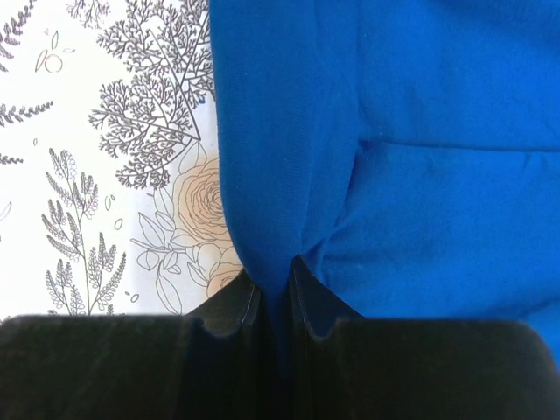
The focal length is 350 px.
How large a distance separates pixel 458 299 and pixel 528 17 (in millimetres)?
125

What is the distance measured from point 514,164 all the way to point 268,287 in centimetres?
12.4

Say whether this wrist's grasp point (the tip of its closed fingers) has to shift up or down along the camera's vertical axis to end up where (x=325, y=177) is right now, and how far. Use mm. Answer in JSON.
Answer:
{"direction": "up", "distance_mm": 34}

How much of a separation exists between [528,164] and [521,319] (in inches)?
2.84

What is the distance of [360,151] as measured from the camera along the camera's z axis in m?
0.147

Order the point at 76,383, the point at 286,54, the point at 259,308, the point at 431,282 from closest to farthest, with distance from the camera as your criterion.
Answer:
the point at 76,383, the point at 259,308, the point at 286,54, the point at 431,282

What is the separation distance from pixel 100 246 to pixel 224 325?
0.351ft

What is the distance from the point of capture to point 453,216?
6.00 inches

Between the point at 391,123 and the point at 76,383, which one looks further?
the point at 391,123

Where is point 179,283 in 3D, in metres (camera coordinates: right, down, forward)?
(-0.046, 0.031, 0.156)

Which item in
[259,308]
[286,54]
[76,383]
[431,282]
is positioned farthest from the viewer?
[431,282]

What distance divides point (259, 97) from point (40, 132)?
97 mm

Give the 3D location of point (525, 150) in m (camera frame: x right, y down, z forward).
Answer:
(0.109, -0.028, 0.152)

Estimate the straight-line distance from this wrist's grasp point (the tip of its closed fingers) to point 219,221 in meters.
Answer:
0.031

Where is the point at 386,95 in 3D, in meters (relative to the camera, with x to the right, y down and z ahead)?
(0.045, -0.050, 0.144)

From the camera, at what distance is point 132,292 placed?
0.156 m

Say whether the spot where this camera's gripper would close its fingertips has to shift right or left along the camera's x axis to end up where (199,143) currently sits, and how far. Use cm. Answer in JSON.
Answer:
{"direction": "left", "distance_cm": 3.4}

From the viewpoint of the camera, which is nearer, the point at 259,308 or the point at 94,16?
the point at 259,308

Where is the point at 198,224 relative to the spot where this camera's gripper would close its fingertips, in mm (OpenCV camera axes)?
(-35, -14, 4)

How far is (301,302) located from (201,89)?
0.339 feet

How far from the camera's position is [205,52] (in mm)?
145

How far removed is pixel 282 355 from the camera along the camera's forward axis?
10.1 centimetres

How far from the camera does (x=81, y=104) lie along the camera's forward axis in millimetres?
145

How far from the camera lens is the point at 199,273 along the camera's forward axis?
15.6cm

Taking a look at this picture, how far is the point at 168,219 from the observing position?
15.3 centimetres

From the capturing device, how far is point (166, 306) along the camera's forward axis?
15.7cm
